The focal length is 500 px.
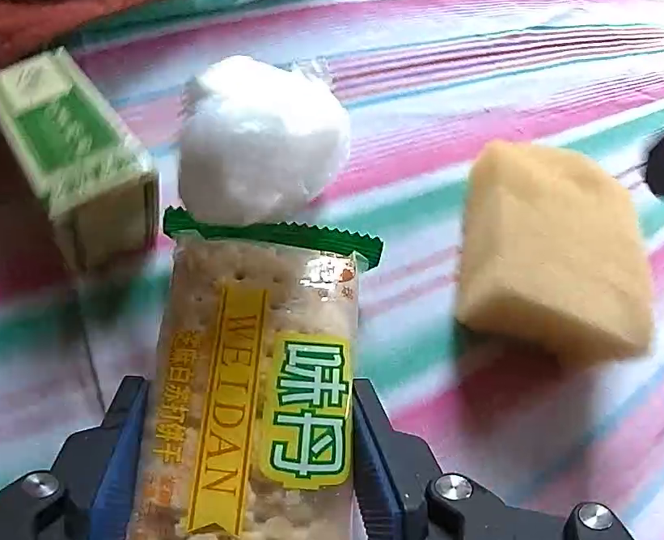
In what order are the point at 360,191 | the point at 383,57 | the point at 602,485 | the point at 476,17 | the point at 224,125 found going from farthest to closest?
1. the point at 476,17
2. the point at 383,57
3. the point at 360,191
4. the point at 602,485
5. the point at 224,125

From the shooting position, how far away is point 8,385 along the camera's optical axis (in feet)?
0.37

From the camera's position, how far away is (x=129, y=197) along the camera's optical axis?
12.1 cm

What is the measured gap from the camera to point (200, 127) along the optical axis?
0.343 feet

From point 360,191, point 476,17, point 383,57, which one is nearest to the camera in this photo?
point 360,191

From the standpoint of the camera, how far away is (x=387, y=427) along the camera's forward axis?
0.10 m

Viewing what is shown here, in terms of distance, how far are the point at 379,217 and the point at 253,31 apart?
4.38 inches

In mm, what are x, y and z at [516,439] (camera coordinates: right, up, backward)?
(56, -49, -135)

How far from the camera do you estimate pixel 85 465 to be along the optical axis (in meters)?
0.07

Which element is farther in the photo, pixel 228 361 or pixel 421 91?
pixel 421 91

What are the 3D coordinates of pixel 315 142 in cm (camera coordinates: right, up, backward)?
(-0.4, 3.0, -11.4)

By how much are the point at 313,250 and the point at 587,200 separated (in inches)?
3.54

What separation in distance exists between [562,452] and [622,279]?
5.4 cm

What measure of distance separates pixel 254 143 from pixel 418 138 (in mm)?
102

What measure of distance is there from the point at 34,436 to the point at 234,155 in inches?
3.49

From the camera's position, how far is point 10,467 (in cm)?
10.2

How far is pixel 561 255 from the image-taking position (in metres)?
0.13

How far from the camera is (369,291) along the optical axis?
5.93 inches

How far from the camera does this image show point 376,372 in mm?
138

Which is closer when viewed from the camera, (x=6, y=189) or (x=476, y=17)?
(x=6, y=189)

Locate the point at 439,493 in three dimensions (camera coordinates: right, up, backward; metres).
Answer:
(0.020, -0.038, -0.078)

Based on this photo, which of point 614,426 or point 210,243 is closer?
point 210,243

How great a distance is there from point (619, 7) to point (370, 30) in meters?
0.26
